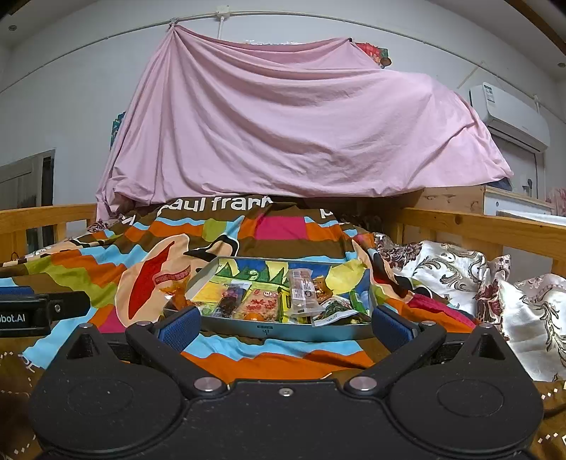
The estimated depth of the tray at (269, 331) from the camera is 370mm.
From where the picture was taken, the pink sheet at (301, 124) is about 815mm away.
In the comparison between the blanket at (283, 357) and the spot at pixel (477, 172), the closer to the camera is the blanket at (283, 357).
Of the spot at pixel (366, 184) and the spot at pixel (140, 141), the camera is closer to the spot at pixel (366, 184).
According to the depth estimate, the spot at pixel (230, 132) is 897mm from the camera.
